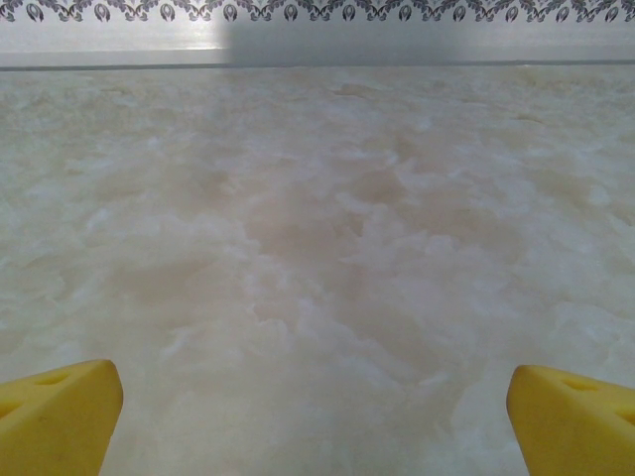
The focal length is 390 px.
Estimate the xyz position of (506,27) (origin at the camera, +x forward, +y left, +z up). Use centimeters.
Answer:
(42.4, -21.5, 23.5)

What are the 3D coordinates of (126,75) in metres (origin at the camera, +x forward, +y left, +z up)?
(0.371, 0.177, 0.159)

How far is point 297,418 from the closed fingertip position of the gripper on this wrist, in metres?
0.076

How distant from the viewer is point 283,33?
399mm

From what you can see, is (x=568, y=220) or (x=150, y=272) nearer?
(x=150, y=272)

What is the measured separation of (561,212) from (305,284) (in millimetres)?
179

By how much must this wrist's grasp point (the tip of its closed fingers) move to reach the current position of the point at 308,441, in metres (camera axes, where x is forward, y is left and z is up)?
(0.059, 0.002, -0.045)

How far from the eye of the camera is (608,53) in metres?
0.459

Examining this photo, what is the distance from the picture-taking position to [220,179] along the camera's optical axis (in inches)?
10.47

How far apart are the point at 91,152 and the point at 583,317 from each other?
32.9cm

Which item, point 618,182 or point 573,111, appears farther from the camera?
point 573,111

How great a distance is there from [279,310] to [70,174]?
0.184m

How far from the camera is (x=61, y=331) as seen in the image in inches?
7.18

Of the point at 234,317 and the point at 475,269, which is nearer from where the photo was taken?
the point at 234,317

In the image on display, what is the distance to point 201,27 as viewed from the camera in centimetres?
38.5

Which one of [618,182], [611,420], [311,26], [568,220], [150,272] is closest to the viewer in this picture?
[611,420]

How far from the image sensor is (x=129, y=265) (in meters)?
0.212

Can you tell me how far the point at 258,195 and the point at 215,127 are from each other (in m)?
0.094

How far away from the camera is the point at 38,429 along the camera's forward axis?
0.068 m

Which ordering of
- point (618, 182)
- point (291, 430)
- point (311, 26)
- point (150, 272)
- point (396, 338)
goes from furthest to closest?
point (311, 26)
point (618, 182)
point (150, 272)
point (396, 338)
point (291, 430)

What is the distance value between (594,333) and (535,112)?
23.6 centimetres

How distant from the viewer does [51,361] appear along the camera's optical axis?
172 mm

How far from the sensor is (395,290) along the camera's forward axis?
206mm

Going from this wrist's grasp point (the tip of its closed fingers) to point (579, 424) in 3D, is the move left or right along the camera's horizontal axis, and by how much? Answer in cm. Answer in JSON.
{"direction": "right", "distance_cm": 4.8}

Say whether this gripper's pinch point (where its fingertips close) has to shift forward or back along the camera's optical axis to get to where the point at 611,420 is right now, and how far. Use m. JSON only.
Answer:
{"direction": "back", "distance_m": 0.029}

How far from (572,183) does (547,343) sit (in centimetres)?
14.8

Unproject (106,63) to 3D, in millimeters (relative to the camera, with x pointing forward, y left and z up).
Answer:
(397, 210, 182)
